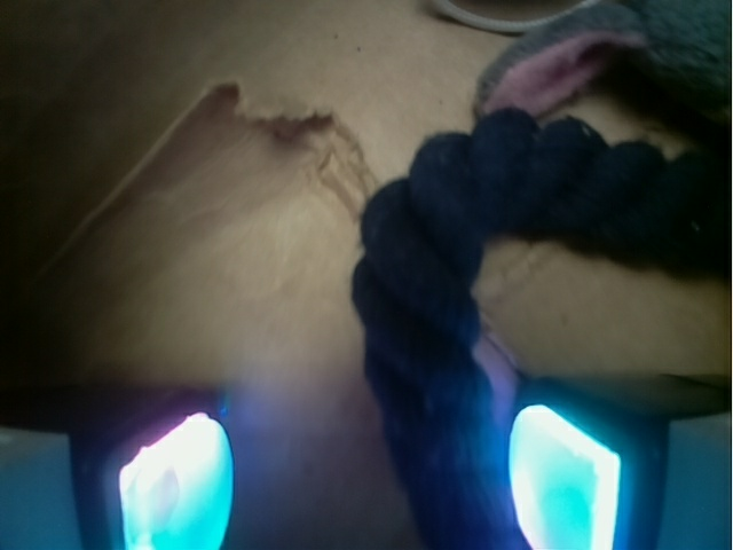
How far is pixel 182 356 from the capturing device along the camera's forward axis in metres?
0.068

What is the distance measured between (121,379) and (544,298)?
8.0 cm

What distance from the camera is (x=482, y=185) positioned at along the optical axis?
2.39 inches

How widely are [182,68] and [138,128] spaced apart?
1.4cm

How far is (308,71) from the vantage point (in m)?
0.070

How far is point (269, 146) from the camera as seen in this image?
70mm

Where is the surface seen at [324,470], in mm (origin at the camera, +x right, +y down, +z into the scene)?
(-4, 36, 70)

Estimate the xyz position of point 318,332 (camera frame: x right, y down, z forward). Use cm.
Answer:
(-0.5, 1.0, 7.0)

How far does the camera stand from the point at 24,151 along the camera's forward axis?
6.2cm

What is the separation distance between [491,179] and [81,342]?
0.078 meters

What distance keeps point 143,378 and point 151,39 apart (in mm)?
61

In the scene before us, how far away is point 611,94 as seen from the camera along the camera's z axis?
70 mm

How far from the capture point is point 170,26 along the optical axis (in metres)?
0.064

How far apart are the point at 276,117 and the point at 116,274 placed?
0.041 meters

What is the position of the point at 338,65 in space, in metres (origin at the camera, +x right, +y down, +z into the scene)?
(-0.002, -0.041, 0.071)

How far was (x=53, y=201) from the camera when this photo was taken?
0.065m

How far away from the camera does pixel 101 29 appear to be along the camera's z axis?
0.060m

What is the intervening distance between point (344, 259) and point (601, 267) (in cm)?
4.9
